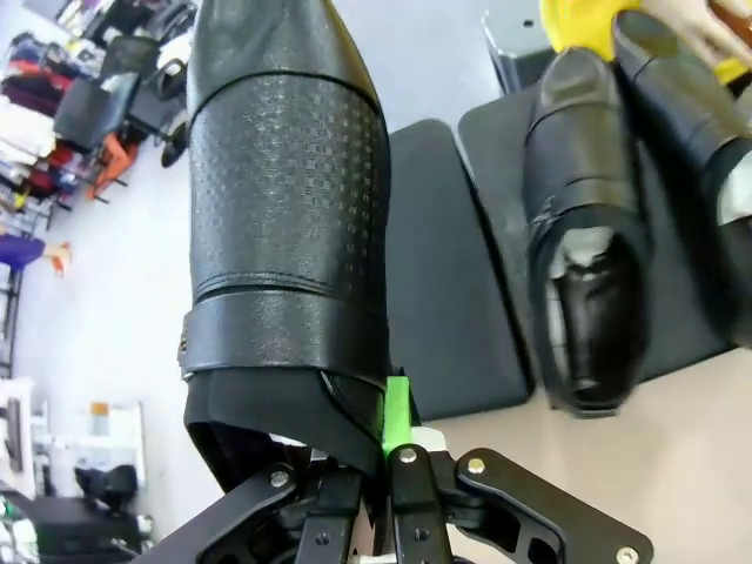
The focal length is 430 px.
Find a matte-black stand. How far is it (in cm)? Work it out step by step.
Position in the image: (452, 341)
Edges: (399, 132), (471, 411)
Size in pixels = √((471 - 399)² + (411 - 132)²) = 288 px
Actual size ≈ 24.8 cm
Distance = focal length · actual size / size in pixels = 430 · 24.8 / 288 = 37.0 cm
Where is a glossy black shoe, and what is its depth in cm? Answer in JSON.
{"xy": [589, 255], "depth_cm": 27.0}
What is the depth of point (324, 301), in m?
0.104
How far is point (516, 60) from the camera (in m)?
1.015
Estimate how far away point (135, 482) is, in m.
2.066
